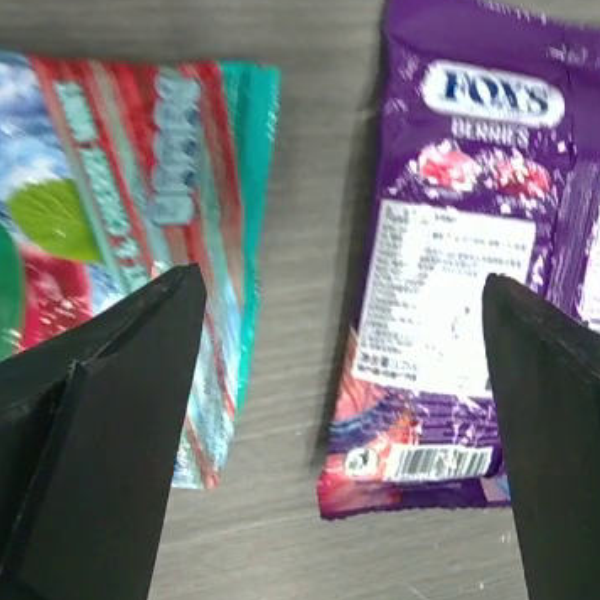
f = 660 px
### Suppose the teal packet seen at (12, 240) and the purple packet seen at (551, 240) swapped spots. In the image, which side of the purple packet seen at (551, 240) would the teal packet seen at (12, 240) then be on: left or right?
a. right b. left
a

### With x increasing rightward, is the step dx from the purple packet seen at (551, 240) to the image centre positive?
a. yes b. no
b

### Turning the image 90 degrees counterclockwise, in which half would the teal packet seen at (12, 240) land, top or bottom?
a. top b. bottom
b

